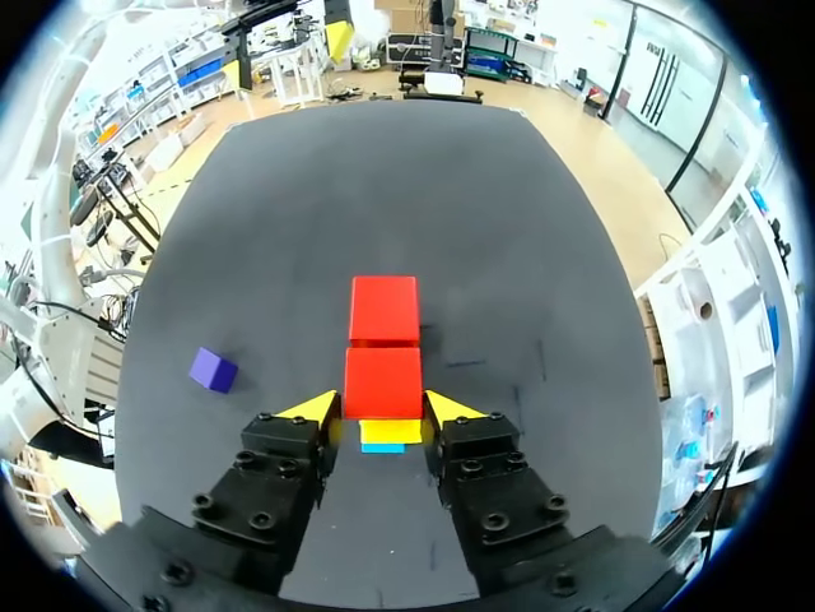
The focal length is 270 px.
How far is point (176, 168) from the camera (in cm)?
180.9
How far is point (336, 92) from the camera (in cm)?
220.8
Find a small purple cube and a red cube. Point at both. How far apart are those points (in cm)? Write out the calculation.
Small purple cube: pixel (217, 372), depth ≈ 18.9 cm
Red cube: pixel (383, 376), depth ≈ 9.7 cm
Gap in the image plane ≈ 15.0 cm
Depth gap = 18.9 - 9.7 = 9.2 cm
Distance = √(gap in the image plane² + depth gap²) = √(15.0² + 9.2²) = 17.6 cm
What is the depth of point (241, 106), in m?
2.344
